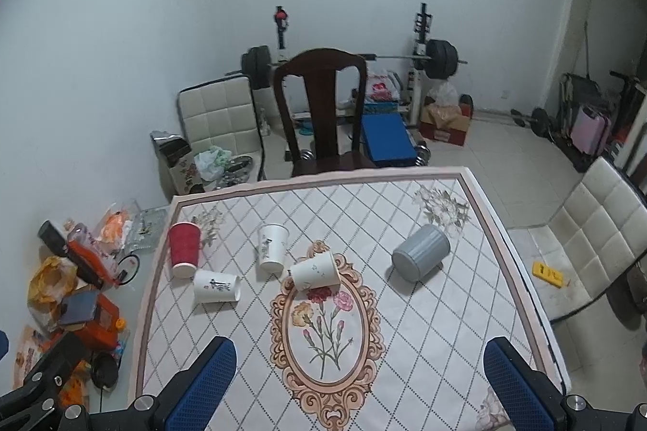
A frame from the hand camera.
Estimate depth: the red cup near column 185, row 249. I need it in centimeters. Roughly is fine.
Around 59 cm.
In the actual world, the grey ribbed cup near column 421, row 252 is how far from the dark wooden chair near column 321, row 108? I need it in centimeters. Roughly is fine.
I'd say 98 cm.
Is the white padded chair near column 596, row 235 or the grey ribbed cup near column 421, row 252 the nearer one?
Looks like the grey ribbed cup.
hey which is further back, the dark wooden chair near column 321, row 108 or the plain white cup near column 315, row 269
The dark wooden chair is further.
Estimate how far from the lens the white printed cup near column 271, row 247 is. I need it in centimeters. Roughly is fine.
60 cm.
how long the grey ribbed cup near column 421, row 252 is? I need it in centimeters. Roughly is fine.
My estimate is 13 cm.
